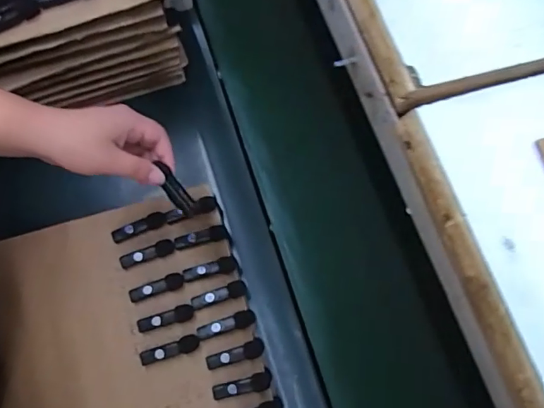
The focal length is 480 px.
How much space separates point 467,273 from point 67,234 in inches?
20.76

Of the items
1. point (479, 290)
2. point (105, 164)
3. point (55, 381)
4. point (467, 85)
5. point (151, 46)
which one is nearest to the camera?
point (479, 290)

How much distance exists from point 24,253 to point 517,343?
56.8cm

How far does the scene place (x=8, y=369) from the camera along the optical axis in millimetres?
541

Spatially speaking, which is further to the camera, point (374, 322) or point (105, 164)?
point (374, 322)

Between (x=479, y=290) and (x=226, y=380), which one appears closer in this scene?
(x=479, y=290)

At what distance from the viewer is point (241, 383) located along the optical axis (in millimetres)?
537

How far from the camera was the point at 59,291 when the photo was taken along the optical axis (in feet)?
1.872

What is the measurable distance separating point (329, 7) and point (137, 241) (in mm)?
423

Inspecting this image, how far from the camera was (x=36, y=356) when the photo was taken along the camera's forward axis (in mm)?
546

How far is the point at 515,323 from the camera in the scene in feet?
0.535

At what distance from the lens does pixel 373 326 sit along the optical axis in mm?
584

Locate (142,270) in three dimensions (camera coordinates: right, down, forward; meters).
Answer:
(-0.156, 0.080, 0.582)

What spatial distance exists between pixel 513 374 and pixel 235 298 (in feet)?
1.421

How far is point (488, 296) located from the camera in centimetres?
16.9

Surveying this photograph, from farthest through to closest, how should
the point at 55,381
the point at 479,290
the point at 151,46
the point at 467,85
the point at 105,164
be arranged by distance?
the point at 151,46
the point at 55,381
the point at 105,164
the point at 467,85
the point at 479,290

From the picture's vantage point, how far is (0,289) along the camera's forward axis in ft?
1.866

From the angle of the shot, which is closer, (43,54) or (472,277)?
(472,277)

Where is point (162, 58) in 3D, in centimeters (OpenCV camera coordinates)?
(-14.1, -18.8, 62.3)

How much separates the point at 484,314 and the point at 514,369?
0.065ft

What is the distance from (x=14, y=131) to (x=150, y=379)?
30.5cm

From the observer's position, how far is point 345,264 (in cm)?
61.2

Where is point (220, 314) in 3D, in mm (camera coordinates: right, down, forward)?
(-61, 131, 572)
